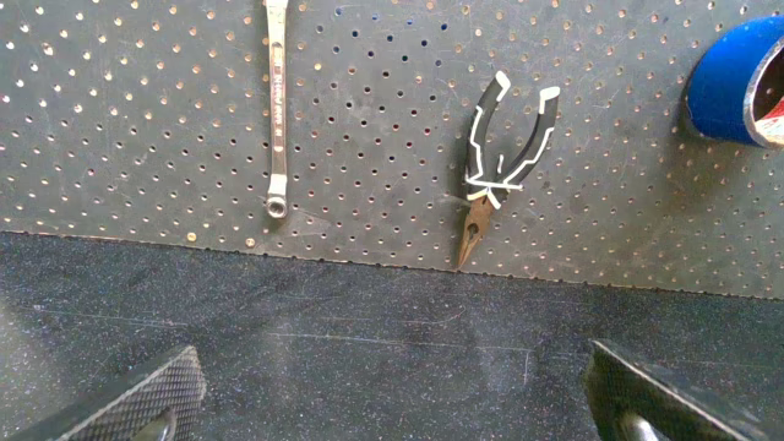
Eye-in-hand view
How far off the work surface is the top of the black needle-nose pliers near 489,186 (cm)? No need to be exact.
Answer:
about 18 cm
